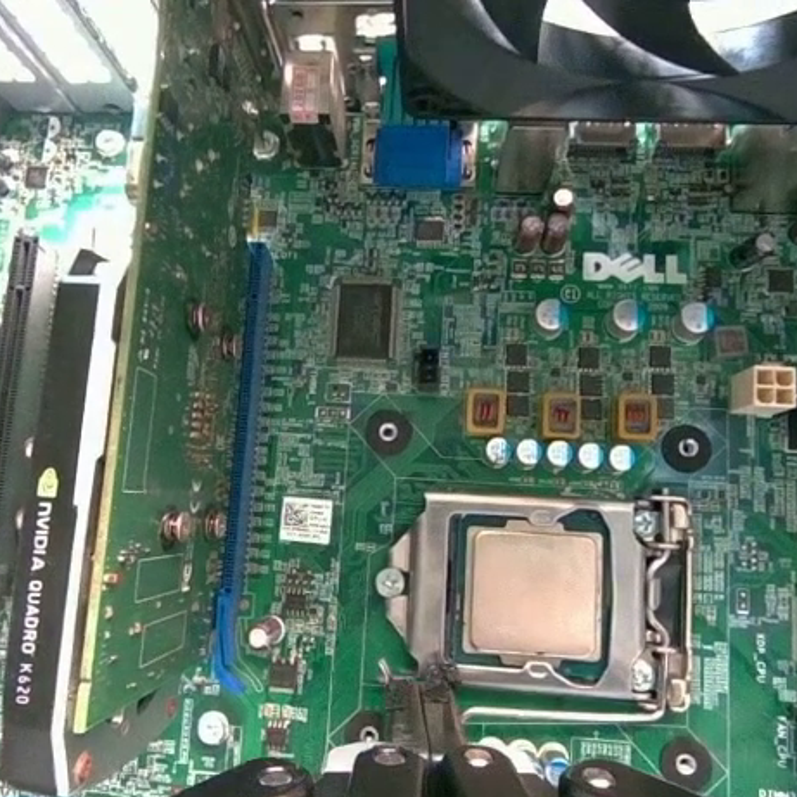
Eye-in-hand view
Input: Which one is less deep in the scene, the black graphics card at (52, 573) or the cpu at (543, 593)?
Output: The black graphics card
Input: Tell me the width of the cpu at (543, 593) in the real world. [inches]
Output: 1.3in
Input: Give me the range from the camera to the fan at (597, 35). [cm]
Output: 12.9cm
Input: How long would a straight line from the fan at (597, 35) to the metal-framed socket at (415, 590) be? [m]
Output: 0.125m
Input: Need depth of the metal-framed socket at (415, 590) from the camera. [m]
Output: 0.167m
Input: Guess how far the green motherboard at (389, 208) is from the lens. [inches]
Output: 7.3in
